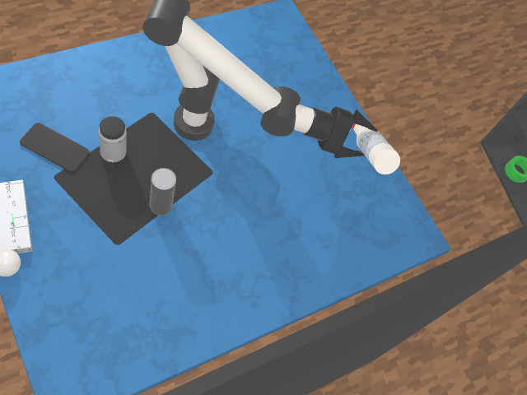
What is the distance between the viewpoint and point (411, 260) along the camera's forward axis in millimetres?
1507

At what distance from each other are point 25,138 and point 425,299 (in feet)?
3.183

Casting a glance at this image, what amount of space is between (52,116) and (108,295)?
476mm

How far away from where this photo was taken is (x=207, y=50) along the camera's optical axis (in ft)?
4.202

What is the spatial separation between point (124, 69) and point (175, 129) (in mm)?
225

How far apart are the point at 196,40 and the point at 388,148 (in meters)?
0.475

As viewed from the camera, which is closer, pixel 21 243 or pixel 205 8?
pixel 21 243

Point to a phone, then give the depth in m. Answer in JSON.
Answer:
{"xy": [54, 146], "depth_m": 1.452}

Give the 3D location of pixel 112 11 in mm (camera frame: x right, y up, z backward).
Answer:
(-645, 796, -2642)

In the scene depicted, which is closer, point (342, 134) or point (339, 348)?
point (339, 348)

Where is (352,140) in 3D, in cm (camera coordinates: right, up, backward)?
(23.7, 15.2, -164.2)

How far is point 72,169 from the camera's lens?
4.706 feet

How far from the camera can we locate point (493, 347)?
2.257 meters

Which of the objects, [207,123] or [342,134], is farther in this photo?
[207,123]

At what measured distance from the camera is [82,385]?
123.0cm

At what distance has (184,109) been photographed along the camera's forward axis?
4.917 ft

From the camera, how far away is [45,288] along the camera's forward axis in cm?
130.5

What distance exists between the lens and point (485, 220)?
2.511 metres

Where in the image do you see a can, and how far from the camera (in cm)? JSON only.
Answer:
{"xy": [162, 191], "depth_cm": 132.6}
